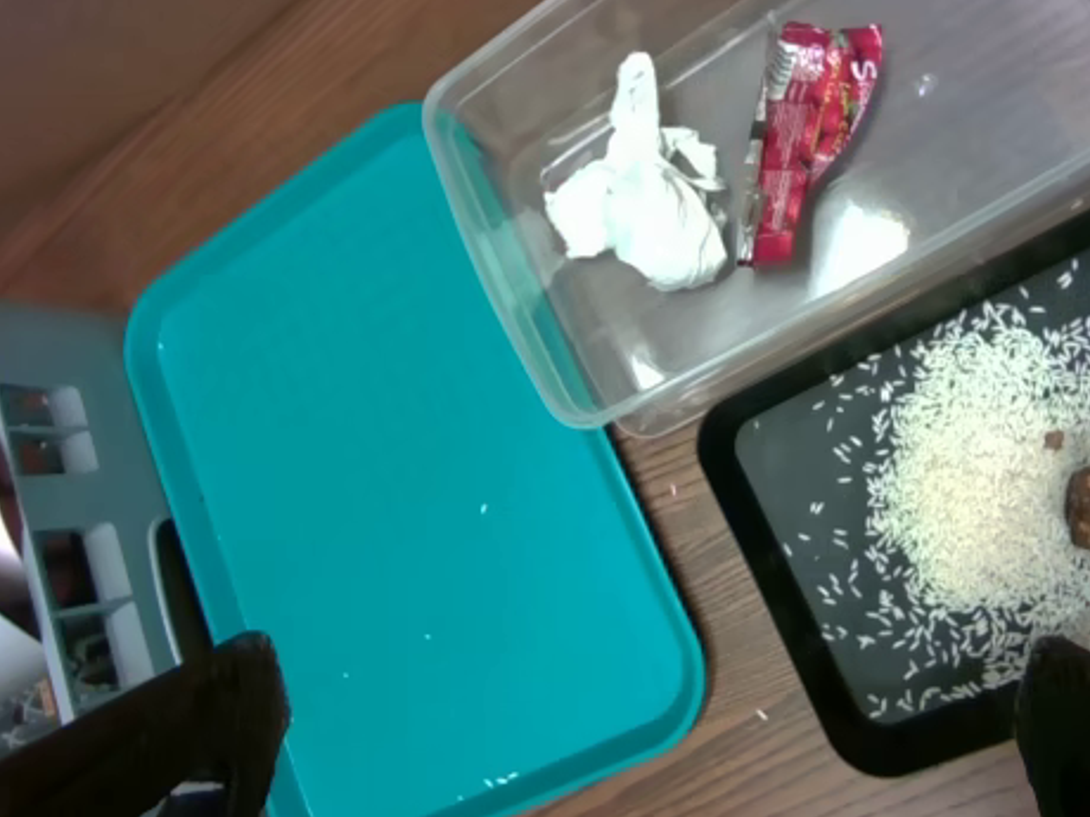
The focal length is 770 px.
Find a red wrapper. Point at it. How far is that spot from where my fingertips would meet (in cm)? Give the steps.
Where the fingertips would meet: pixel (646, 676), depth ~ 9.5 cm
Red wrapper: pixel (825, 62), depth ~ 38.1 cm
Ahead = object depth - fingertip depth = 38.1 - 9.5 = 28.6 cm
Right of the fingertips ~ 8.8 cm
Down from the fingertips ~ -19.9 cm
Straight-line distance = sqrt(ahead**2 + right**2 + down**2) = sqrt(28.6**2 + 8.8**2 + (-19.9)**2) = 35.9 cm
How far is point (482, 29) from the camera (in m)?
0.477
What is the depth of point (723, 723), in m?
0.403
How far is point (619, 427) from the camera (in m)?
0.430
